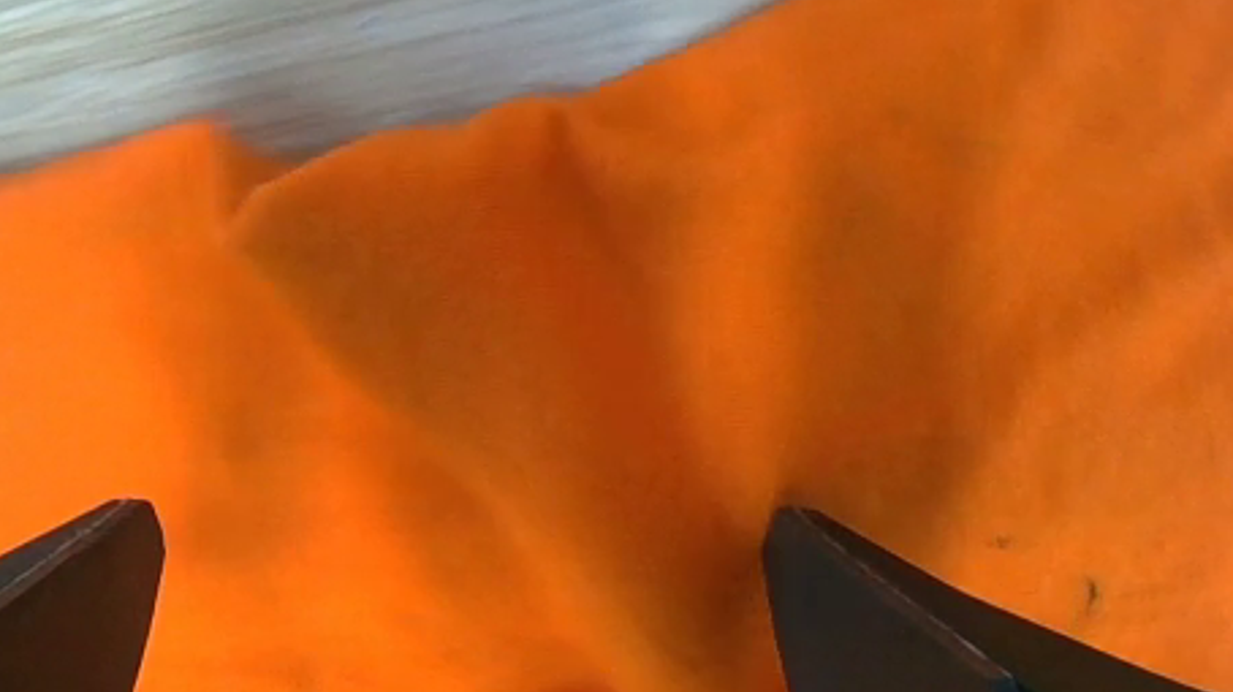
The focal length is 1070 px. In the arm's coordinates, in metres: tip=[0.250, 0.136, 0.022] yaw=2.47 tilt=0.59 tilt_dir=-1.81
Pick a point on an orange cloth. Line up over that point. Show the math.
Orange cloth: pixel (949, 256)
Where the gripper would land: (473, 510)
Gap right in the picture ~ 0.060 m
Gap up in the picture ~ 0.042 m
Picture right, in the arm's axes = (cos(yaw), sin(yaw)) = (cos(2.47), sin(2.47)) = (-0.783, 0.622)
Picture up, in the arm's axes = (-sin(yaw), cos(yaw)) = (-0.622, -0.783)
Move = gap right * picture right + gap up * picture up = 0.060 * (-0.783, 0.622) + 0.042 * (-0.622, -0.783) = (-0.073, 0.004) m
New position = tip + move = (0.250, 0.136) + (-0.073, 0.004) = (0.177, 0.140) m
Distance to move = sqrt((-0.073)**2 + 0.004**2) = 0.073 m
Lined up to begin with (within 0.02 m)? 0.073 >= 0.02, so no
